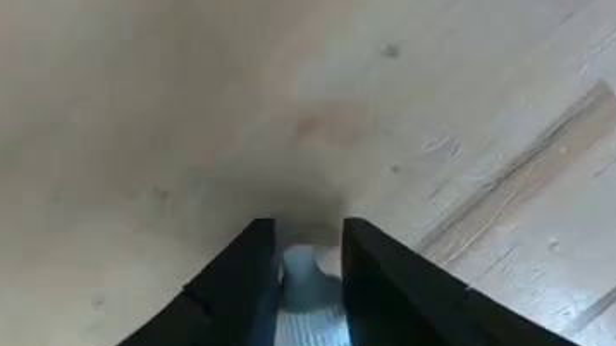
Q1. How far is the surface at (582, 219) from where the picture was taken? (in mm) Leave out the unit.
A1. 121

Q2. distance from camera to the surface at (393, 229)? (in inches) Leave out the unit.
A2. 4.4

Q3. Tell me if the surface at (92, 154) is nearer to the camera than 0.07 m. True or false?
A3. False.

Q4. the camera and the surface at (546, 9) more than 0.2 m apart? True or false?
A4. False.

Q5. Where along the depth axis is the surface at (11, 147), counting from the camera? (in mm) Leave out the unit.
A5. 92

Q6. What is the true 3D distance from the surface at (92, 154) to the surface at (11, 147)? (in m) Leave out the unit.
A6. 0.013

